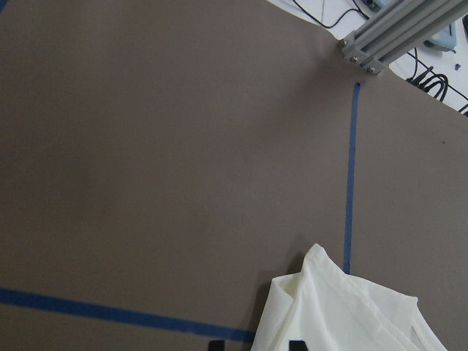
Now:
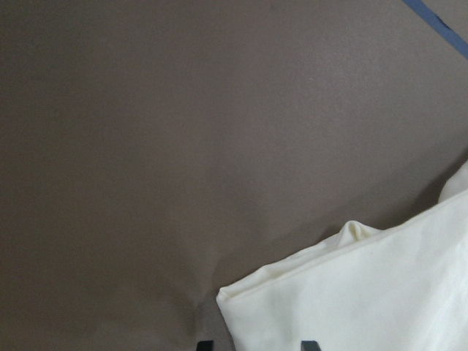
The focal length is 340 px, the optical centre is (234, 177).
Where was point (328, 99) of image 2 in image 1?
out of view
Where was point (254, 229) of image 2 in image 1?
out of view
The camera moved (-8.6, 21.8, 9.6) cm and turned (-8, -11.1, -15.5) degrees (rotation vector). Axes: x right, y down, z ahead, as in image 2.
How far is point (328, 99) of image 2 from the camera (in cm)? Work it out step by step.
Same point in image 1: out of view, so can't triangulate
Depth by eye: about 19.8 cm
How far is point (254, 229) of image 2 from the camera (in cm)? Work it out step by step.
Same point in image 1: out of view, so can't triangulate
Depth by eye: about 18.1 cm
